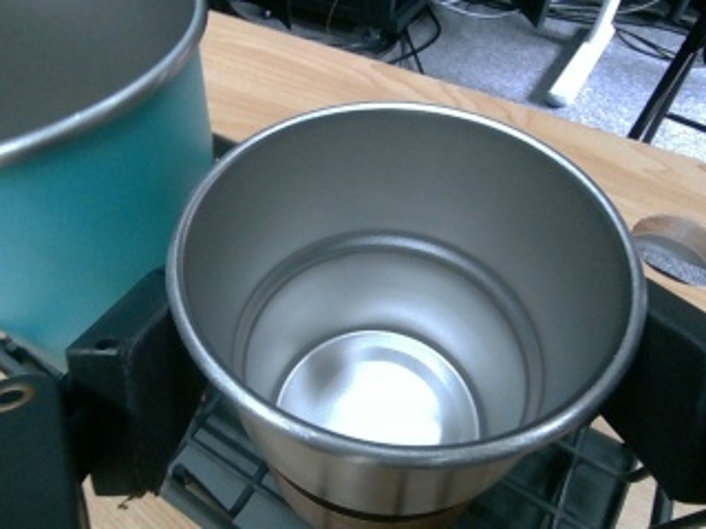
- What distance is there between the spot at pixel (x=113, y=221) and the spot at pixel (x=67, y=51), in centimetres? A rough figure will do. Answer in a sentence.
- The segment joining the spot at pixel (x=113, y=221) and the spot at pixel (x=67, y=51) has a length of 7 centimeters.
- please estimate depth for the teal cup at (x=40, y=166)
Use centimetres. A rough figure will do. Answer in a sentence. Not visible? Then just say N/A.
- The depth of the teal cup at (x=40, y=166) is 7 centimeters.
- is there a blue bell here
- No
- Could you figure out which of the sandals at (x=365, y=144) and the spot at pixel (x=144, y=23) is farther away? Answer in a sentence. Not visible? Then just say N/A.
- N/A
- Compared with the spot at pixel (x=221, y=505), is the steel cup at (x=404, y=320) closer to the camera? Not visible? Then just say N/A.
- Yes
